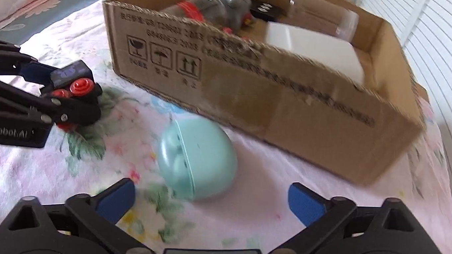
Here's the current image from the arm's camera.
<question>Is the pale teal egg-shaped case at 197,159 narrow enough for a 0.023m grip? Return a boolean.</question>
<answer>false</answer>
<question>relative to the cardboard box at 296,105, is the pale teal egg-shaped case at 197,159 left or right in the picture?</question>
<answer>left</answer>
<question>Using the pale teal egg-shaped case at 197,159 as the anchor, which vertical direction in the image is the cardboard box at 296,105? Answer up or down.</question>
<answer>up</answer>
